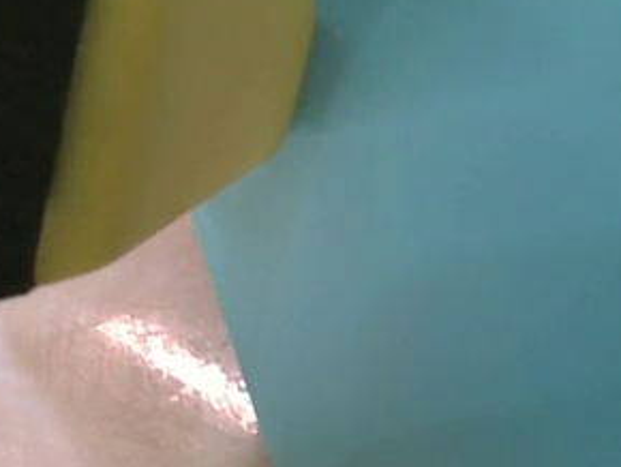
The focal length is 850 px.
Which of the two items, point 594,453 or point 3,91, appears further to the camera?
point 594,453

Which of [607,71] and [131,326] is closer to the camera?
[607,71]

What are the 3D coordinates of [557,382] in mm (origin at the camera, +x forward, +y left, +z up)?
(85, -24, -15)

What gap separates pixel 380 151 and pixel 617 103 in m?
0.022

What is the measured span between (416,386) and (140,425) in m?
0.035

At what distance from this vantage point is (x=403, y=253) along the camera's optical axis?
0.089 metres

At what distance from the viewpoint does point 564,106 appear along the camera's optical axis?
8.2 centimetres

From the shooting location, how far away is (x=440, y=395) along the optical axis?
89 mm

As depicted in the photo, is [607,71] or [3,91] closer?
[3,91]

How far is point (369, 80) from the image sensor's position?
0.088 m

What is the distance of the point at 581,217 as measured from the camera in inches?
3.26

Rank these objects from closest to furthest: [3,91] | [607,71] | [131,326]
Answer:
1. [3,91]
2. [607,71]
3. [131,326]

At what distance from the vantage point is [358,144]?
0.292 ft

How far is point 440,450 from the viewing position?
90 mm

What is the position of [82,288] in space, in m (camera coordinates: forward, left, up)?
(0.103, 0.028, -0.007)

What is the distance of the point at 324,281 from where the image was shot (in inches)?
3.62

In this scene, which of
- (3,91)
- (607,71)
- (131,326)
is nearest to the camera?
(3,91)

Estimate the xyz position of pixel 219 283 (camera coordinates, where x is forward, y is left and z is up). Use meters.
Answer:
(0.096, 0.011, -0.006)

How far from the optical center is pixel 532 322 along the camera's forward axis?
8.5 cm
